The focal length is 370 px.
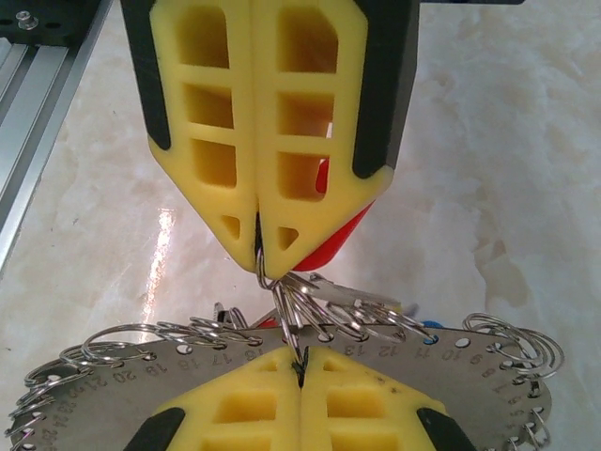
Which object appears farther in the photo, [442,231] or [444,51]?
[444,51]

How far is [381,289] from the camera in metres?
0.20

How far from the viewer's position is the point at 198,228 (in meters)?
0.21

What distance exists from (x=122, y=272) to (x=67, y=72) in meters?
0.17

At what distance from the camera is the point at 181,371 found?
0.355 ft

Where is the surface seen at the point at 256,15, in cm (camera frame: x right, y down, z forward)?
(-0.7, -3.5, 6.0)

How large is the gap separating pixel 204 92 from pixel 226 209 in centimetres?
2.4

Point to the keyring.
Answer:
(107, 359)

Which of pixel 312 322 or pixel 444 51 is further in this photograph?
pixel 444 51

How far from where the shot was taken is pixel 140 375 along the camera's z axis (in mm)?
108

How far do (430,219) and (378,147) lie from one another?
0.17 metres

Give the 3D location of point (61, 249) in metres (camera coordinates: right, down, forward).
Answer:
(-0.135, 0.011, 0.206)

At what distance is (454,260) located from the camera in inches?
8.31

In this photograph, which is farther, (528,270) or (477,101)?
(477,101)

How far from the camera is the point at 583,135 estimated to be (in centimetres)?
25.2

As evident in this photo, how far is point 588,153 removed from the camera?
0.806 ft

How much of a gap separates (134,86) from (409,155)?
196 millimetres

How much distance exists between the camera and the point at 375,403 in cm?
7.0
